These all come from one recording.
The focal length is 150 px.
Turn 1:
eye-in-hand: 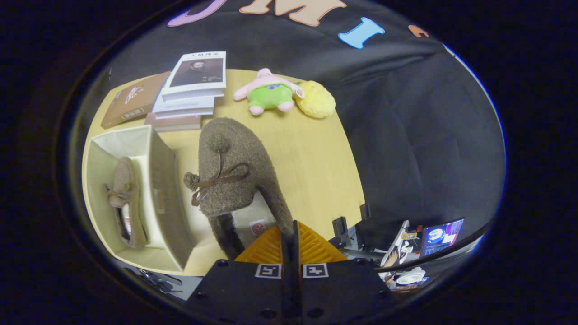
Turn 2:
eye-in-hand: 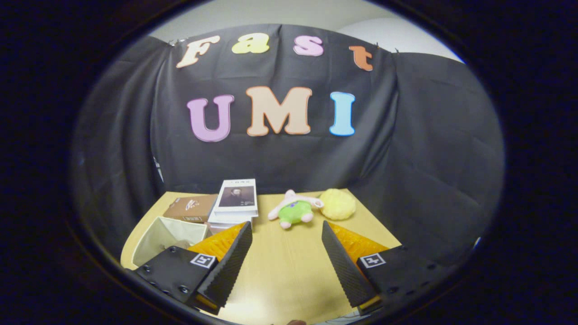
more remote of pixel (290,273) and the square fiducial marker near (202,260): pixel (290,273)
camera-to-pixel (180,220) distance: 31cm
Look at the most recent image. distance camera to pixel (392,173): 95cm
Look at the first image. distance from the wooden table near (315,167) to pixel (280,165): 13cm
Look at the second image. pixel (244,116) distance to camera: 76cm
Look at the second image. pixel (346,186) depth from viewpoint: 101cm
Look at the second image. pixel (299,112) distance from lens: 81cm
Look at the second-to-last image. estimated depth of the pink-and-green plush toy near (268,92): 37cm
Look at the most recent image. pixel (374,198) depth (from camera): 108cm
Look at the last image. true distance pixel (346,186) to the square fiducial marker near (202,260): 105cm
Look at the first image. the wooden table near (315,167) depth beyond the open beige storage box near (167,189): 29cm
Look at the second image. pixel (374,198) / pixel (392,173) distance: 29cm
